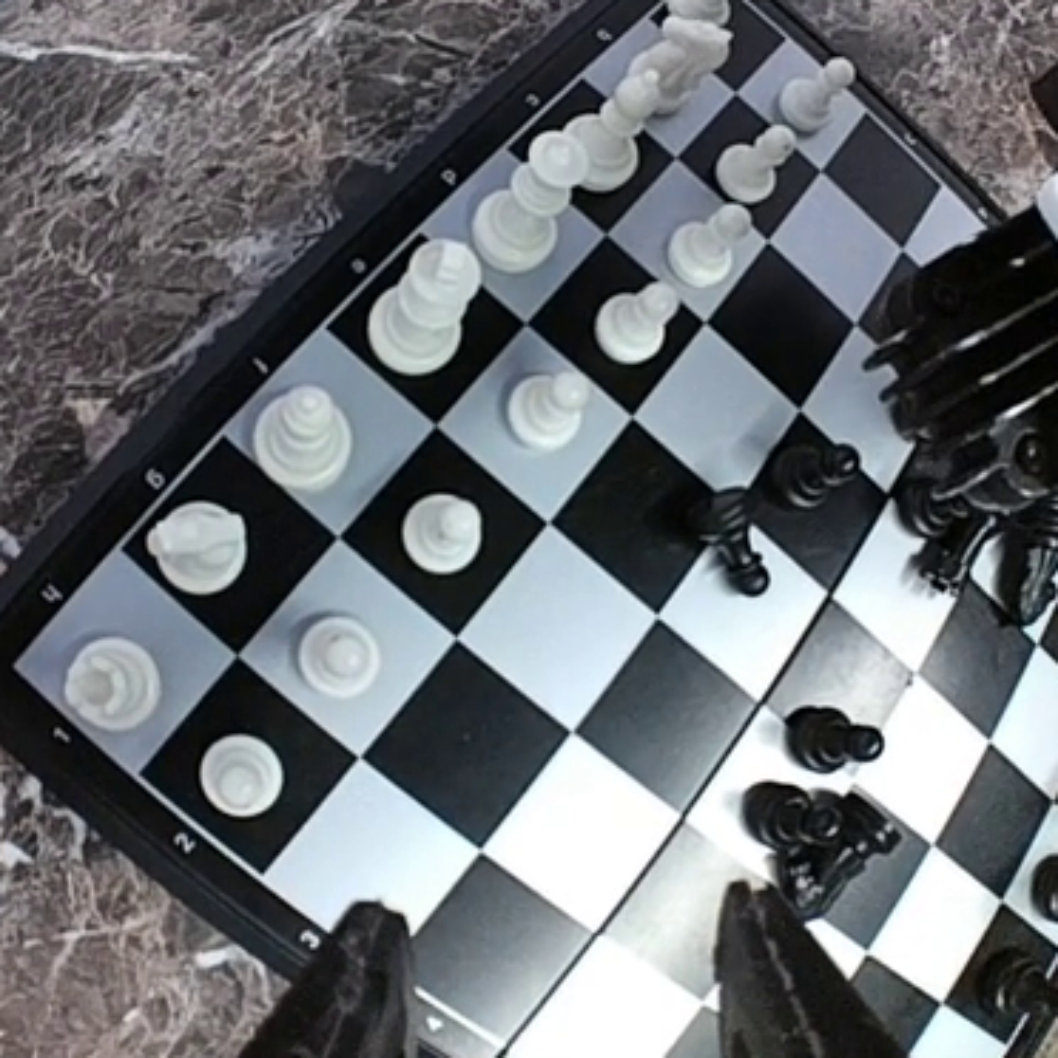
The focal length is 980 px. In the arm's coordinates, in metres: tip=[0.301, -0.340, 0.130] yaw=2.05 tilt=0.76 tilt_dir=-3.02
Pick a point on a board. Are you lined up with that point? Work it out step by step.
Board: at (558, 738)
Going straight down, the gripper lands at: (409, 825)
Error right in the picture ≈ 0.032 m
Error up in the picture ≈ 0.018 m
Picture right, in the arm's axes = (cos(yaw), sin(yaw)) = (cos(2.05), sin(2.05)) = (-0.461, 0.887)
Picture up, in the arm's axes = (-sin(yaw), cos(yaw)) = (-0.887, -0.461)
Move = error right × picture right + error up × picture up = 0.032 × (-0.461, 0.887) + 0.018 × (-0.887, -0.461) = (-0.031, 0.020) m
New position = tip + move = (0.301, -0.340) + (-0.031, 0.020) = (0.270, -0.320) m
Distance to move = √((-0.031)² + 0.020²) = 0.037 m
Lined up (within 0.02 m)? 0.037 ≥ 0.02, so no
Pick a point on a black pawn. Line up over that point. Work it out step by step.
Black pawn: at (826, 738)
Going straight down, the gripper lands at: (409, 825)
Error right in the picture ≈ 0.091 m
Error up in the picture ≈ 0.016 m
Picture right, in the arm's axes = (cos(yaw), sin(yaw)) = (cos(2.05), sin(2.05)) = (-0.461, 0.887)
Picture up, in the arm's axes = (-sin(yaw), cos(yaw)) = (-0.887, -0.461)
Move = error right × picture right + error up × picture up = 0.091 × (-0.461, 0.887) + 0.016 × (-0.887, -0.461) = (-0.056, 0.073) m
New position = tip + move = (0.301, -0.340) + (-0.056, 0.073) = (0.245, -0.267) m
Distance to move = √((-0.056)² + 0.073²) = 0.092 m
Lined up before the move (within 0.02 m)? 0.092 ≥ 0.02, so no
